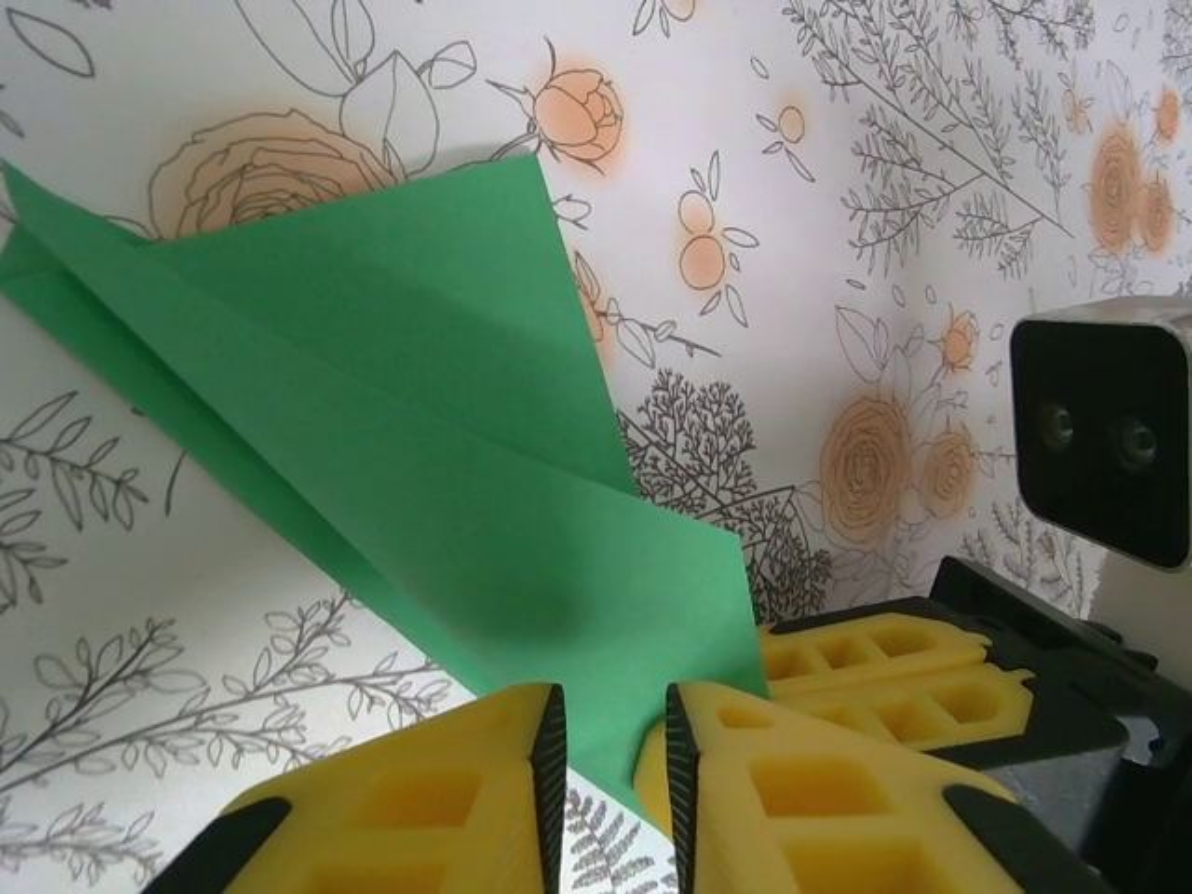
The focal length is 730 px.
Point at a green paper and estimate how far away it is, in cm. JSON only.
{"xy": [375, 364], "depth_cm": 11.1}
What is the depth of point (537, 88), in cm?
12.6
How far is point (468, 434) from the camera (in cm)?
11.3
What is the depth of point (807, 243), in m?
0.171
